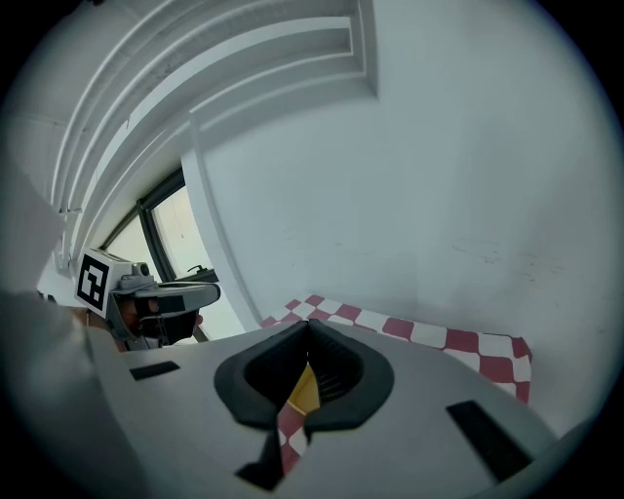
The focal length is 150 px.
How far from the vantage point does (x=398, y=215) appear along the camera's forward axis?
641 mm

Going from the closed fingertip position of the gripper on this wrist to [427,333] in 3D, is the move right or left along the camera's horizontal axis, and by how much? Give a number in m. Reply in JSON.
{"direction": "right", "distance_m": 0.313}

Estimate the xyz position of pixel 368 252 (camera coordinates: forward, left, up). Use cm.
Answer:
(68.9, -27.9, -3.2)

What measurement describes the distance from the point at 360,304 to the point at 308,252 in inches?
15.96

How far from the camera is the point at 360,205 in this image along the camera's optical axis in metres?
0.642

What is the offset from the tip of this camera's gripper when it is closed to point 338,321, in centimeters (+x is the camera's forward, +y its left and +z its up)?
(35.5, -10.2, -19.9)

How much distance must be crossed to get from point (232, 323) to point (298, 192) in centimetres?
123.3

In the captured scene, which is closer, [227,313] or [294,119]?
[294,119]

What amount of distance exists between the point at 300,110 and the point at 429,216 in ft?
2.490

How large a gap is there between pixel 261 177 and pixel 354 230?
0.495m

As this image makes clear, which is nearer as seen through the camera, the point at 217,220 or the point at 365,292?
the point at 217,220

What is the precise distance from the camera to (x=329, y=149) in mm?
593

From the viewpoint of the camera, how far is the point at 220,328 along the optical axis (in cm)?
118.2

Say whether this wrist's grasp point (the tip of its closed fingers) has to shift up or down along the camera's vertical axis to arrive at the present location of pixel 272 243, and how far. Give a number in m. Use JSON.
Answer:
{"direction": "up", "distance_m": 0.069}

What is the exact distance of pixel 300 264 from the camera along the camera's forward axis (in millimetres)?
717

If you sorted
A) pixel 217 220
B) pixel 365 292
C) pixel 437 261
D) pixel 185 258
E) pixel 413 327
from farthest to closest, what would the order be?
pixel 185 258 > pixel 365 292 > pixel 217 220 > pixel 437 261 > pixel 413 327

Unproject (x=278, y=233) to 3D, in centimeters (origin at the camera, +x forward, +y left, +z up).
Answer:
(68.6, 15.2, 6.1)

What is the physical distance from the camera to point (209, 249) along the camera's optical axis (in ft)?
2.187

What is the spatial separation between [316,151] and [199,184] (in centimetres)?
58.6

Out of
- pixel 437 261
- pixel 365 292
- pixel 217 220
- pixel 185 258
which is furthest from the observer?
pixel 185 258

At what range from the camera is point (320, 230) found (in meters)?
0.676

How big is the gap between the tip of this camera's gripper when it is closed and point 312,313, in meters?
0.484

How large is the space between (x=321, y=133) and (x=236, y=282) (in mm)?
834

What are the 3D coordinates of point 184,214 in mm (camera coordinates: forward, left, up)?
(951, 997, 250)

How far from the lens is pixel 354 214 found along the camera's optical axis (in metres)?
0.653

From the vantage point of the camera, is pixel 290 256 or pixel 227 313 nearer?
pixel 290 256

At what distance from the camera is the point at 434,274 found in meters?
0.658
